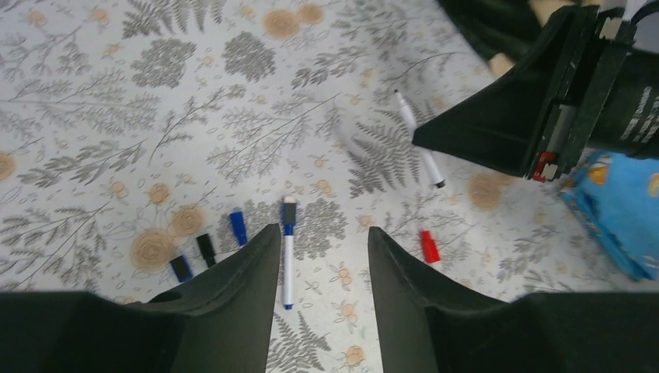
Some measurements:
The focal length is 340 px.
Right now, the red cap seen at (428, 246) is nine inches from the gripper tips.
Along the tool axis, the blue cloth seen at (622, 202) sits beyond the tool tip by seven inches.
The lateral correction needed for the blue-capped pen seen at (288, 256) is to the left.
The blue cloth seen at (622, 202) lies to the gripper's right.
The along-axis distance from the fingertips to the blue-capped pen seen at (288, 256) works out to three inches.
